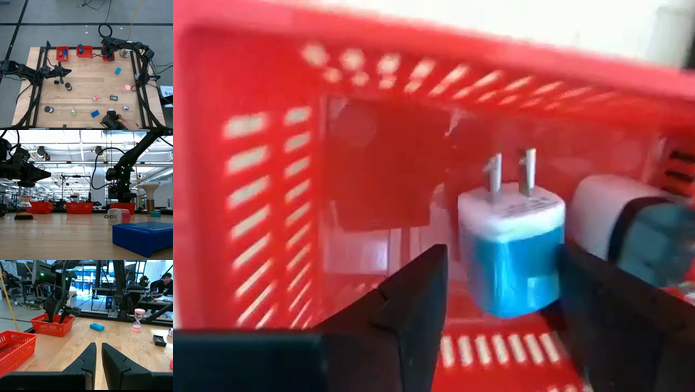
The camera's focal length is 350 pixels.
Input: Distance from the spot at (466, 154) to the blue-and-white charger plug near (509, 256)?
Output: 3.8 cm
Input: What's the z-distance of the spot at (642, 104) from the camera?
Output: 7.9 cm
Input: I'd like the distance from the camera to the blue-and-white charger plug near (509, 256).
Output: 9.9 cm
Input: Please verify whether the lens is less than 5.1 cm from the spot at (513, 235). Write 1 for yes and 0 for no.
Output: 0
